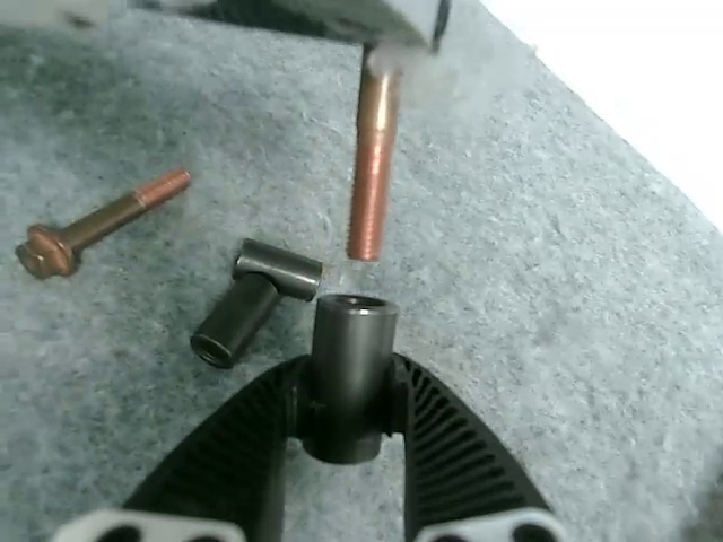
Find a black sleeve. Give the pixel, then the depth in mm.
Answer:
(351, 366), 115 mm

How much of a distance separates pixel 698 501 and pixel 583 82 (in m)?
0.34

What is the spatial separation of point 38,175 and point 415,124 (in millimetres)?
204

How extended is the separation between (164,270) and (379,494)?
0.11m

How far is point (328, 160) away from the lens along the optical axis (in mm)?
266

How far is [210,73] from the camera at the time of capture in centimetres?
26.6

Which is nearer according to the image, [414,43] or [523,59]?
[414,43]

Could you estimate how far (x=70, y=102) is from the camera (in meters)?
0.22

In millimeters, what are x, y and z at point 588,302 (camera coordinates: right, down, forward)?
(121, 17, 289)

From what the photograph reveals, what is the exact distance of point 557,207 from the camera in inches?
13.02

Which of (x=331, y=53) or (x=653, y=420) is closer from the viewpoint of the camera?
(x=653, y=420)

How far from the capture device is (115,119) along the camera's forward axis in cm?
22.4

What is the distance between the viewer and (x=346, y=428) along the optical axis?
11.6 centimetres

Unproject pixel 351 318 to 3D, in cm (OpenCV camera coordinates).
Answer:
(-0.5, 1.1, 11.4)

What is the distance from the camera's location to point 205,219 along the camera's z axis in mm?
214

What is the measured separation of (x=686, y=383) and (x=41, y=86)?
0.35 meters

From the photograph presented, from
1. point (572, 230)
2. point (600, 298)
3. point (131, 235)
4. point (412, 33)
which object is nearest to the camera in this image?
point (412, 33)

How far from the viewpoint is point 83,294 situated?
0.18 m
